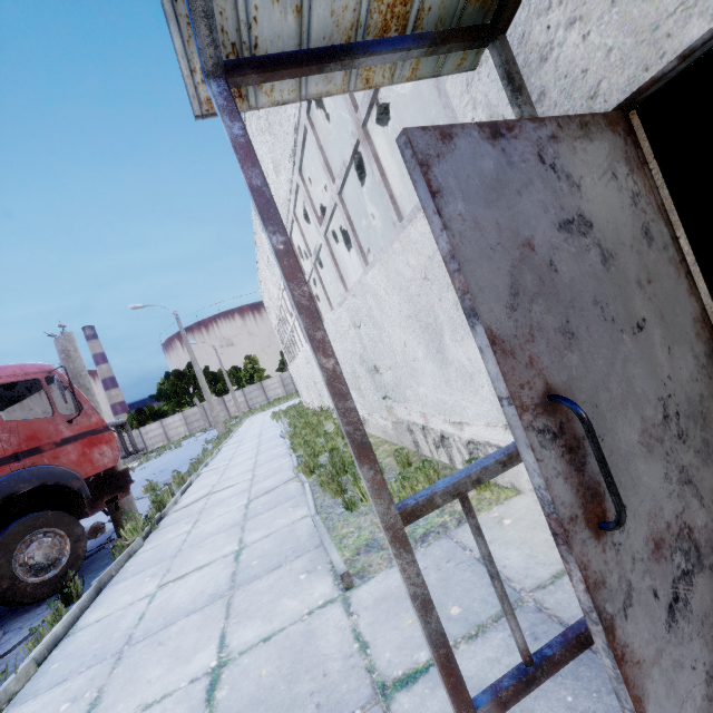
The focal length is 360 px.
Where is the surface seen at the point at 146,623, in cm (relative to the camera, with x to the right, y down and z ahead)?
(-212, 269, 360)

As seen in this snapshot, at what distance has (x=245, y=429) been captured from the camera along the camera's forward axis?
23.9m

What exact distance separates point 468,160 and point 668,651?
5.37 ft

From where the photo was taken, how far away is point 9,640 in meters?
4.53

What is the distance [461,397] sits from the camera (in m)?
3.66

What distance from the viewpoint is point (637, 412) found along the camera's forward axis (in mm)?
1230

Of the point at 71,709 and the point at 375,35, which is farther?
the point at 71,709

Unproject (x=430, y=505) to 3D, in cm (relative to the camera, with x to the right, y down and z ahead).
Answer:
(30, 61, 145)

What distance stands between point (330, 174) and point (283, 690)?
5.26 m

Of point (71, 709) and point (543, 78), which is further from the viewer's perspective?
point (71, 709)

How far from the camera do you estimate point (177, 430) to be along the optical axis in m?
50.3

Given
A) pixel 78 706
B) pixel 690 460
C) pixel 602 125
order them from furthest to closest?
pixel 78 706
pixel 602 125
pixel 690 460

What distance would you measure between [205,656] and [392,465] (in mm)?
3233

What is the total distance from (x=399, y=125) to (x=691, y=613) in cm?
1077

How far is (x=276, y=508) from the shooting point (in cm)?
551

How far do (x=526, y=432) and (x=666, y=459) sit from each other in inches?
26.2

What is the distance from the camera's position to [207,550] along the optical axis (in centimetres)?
485

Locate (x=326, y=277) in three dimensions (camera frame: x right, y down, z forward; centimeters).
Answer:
(-183, -487, 2209)

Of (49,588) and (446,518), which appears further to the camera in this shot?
(49,588)

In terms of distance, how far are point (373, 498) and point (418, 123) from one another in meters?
10.8

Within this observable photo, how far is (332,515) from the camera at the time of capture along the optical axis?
444cm

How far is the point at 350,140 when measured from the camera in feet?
13.0

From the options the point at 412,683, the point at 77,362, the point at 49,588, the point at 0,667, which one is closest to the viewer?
the point at 412,683
